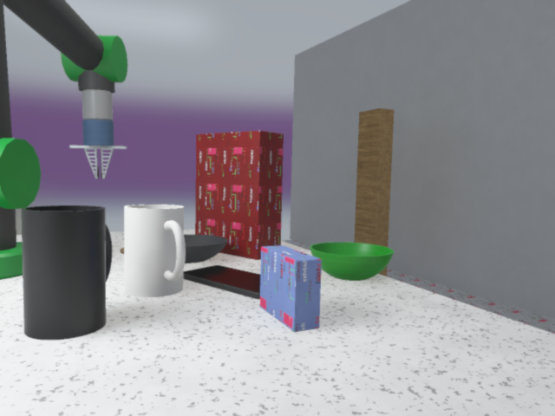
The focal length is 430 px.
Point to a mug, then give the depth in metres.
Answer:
(153,250), 0.512 metres

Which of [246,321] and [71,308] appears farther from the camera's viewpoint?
[246,321]

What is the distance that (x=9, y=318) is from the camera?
43.2 cm

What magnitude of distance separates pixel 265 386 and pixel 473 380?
15.7cm

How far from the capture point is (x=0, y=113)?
1.925 ft

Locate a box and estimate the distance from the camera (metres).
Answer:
[290, 287], 0.418 metres

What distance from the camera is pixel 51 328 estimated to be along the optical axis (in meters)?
0.379

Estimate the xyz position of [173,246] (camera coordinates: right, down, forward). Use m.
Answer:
(-0.127, 0.047, 0.525)

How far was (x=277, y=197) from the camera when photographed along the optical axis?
2.573 ft

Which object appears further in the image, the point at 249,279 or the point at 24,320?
the point at 249,279

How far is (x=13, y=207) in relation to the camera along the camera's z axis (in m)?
0.597

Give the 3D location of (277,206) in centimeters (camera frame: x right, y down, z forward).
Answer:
(-0.1, -0.2, 78.4)

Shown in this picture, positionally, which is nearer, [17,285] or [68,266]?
[68,266]

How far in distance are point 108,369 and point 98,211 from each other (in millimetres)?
144

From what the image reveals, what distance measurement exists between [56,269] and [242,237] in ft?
1.371

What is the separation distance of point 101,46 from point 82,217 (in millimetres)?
658

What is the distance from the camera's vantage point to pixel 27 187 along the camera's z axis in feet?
2.045

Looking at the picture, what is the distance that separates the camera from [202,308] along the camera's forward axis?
0.477m

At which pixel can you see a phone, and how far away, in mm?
(226, 280), 574 mm

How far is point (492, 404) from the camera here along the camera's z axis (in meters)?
0.290
